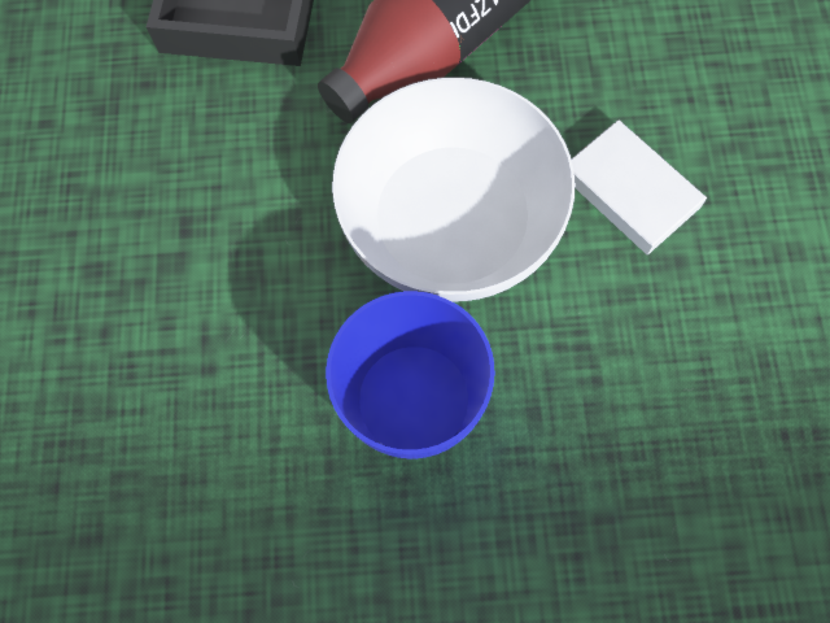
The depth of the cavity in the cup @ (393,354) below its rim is 5.9 centimeters.
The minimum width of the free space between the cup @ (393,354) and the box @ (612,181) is 12.3 centimeters.
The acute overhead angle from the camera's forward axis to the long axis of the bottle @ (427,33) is 50°.
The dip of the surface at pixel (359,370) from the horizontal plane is 77°.
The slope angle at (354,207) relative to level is 56°.
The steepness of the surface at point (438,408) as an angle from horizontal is 0°.
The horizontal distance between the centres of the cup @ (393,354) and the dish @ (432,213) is 11.6 centimeters.
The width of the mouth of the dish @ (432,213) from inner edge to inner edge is 13.0 centimeters.
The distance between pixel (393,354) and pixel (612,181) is 16.3 centimeters.
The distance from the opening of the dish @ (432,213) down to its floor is 4.1 centimeters.
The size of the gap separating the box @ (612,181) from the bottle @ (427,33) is 9.0 centimeters.
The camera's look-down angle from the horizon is 71°.
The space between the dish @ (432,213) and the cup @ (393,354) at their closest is 1.1 centimeters.
